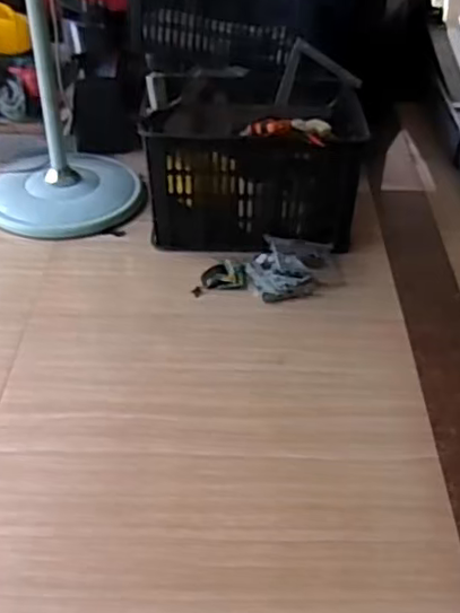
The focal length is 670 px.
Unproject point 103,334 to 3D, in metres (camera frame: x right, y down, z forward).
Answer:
(-0.261, 0.062, 1.416)

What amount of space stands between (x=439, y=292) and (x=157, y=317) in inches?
26.03

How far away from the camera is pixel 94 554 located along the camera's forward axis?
100.9cm

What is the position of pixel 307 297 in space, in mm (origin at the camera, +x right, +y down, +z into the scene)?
(177, -18, 1536)

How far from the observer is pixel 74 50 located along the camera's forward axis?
2046 millimetres

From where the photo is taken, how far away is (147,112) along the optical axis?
1572mm

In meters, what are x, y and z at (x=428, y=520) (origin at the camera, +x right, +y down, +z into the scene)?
(0.330, 0.354, 1.059)

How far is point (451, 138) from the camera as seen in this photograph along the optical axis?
6.806 feet

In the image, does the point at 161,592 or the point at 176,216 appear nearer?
the point at 161,592

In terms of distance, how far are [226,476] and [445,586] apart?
401mm

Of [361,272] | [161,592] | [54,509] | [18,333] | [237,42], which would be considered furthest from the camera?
[237,42]

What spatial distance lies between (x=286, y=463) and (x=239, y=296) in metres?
0.489

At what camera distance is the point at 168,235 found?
5.525 feet

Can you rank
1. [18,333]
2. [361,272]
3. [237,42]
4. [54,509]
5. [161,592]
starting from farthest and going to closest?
[237,42] → [361,272] → [18,333] → [54,509] → [161,592]

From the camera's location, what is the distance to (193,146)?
157.0 centimetres

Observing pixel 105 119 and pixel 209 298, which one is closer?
pixel 209 298

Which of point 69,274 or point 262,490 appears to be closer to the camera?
point 262,490

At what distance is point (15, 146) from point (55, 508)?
1.322 metres

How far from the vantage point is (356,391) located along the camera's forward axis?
1307mm

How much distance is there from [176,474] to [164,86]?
34.25 inches

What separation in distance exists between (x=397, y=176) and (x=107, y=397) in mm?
1968

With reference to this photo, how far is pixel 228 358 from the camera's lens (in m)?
1.376

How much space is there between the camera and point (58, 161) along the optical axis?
1.873m
